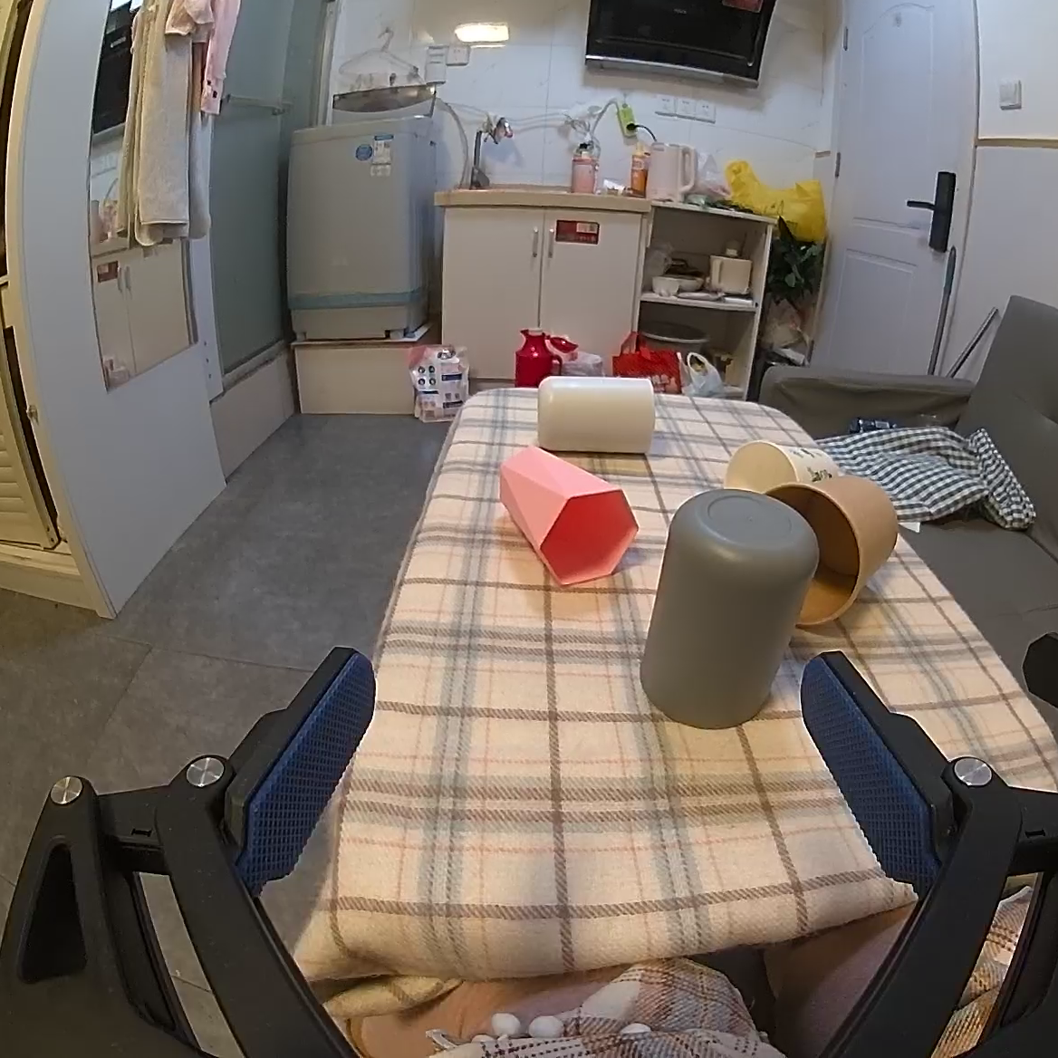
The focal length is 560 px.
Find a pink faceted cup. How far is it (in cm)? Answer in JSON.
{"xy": [567, 515], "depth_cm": 32.3}
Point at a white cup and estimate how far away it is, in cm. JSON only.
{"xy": [595, 414], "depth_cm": 48.6}
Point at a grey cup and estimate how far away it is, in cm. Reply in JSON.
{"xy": [729, 608], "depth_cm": 22.1}
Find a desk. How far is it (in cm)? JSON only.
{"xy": [535, 831], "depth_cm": 19.9}
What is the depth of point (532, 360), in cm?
166.3
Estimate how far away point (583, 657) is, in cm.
29.3
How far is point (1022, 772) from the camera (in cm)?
21.0
